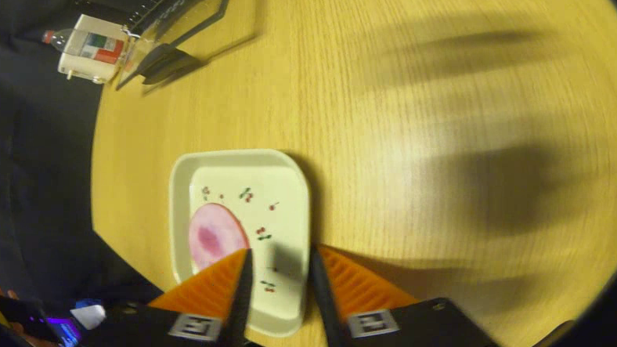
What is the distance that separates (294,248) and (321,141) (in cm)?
7.6

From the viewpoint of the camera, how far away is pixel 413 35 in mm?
116

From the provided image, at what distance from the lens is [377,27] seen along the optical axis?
0.417ft

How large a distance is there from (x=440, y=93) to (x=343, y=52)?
0.068 meters

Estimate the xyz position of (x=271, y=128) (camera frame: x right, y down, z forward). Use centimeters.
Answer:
(-2.6, -3.5, 16.9)

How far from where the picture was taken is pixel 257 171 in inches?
6.53

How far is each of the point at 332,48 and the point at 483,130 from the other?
0.108m

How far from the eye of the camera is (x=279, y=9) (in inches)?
6.60

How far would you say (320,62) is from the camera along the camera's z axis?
149 mm

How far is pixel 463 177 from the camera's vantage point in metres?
0.107

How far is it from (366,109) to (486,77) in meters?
0.073

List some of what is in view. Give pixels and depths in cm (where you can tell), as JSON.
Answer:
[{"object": "pale square plate", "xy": [277, 188]}, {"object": "table", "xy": [442, 95], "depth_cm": 11.2}]

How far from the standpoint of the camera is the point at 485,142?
101mm

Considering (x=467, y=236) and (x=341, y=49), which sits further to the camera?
(x=341, y=49)

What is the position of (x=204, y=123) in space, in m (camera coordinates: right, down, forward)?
(-0.095, -0.051, 0.212)

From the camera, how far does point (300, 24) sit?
6.16 inches

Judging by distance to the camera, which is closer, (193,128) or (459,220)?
(459,220)

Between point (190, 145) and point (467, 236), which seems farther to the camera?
point (190, 145)
